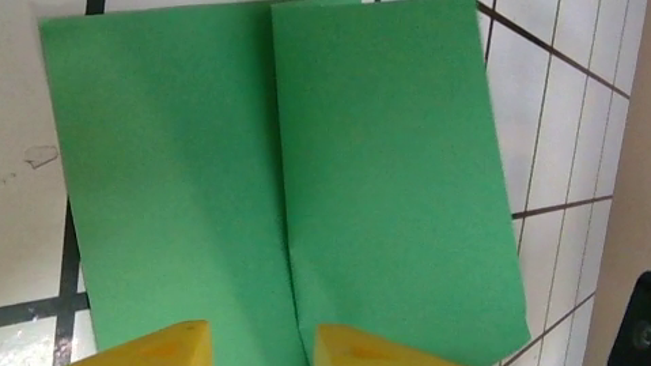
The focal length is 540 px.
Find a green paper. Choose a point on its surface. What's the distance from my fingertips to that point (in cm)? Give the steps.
Where the fingertips would meet: pixel (261, 348), depth: about 9.4 cm
Green paper: pixel (401, 241), depth: about 13.6 cm
Forward = object depth - fingertip depth = 13.6 - 9.4 = 4.2 cm
Right of the fingertips: about 3.6 cm
Down from the fingertips: about -1.2 cm
Total distance = sqrt(forward^2 + right^2 + down^2) = sqrt(4.2^2 + 3.6^2 + (-1.2)^2) = 5.7 cm
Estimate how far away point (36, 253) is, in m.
0.102
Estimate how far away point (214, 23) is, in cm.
12.5
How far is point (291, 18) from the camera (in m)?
0.127
